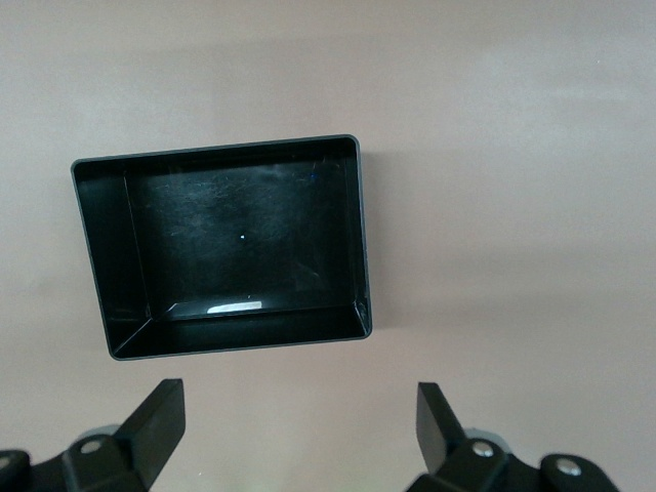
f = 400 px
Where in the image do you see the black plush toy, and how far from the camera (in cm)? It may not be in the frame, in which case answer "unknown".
unknown
Locate the glossy black box and estimate the distance from the camera (cm). It may not be in the frame, in which case answer "unknown".
361,236, 48 cm
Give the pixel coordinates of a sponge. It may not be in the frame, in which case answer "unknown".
unknown
Need depth of the surface at 360,75 from the camera. I need it in cm. Leave out the unit.
51
